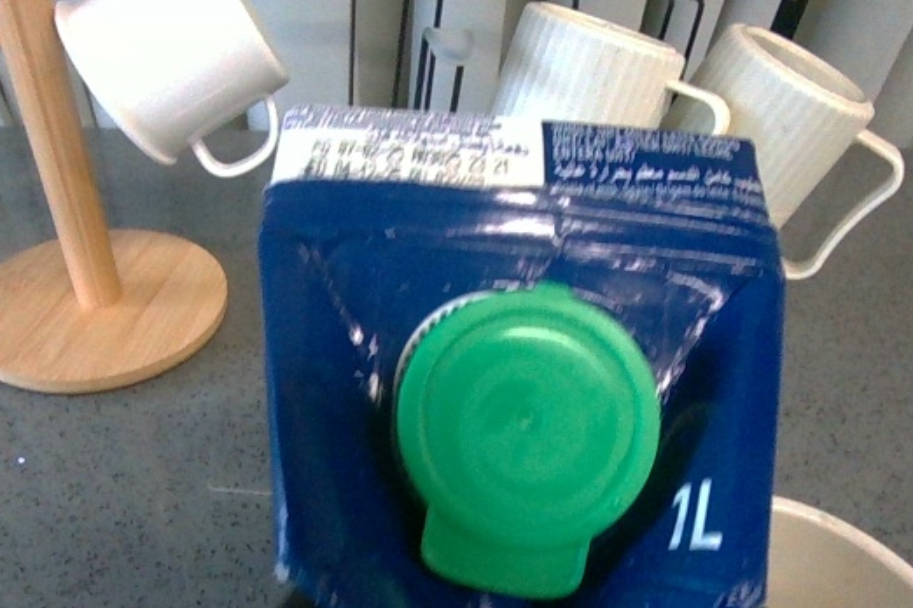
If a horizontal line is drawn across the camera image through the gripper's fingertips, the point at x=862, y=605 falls below it.
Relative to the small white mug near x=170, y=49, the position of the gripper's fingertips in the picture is lower.
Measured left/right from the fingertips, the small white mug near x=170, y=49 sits 10.7 centimetres left.
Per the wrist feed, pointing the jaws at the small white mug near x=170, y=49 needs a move up.
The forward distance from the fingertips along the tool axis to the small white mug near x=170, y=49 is 21.3 centimetres.
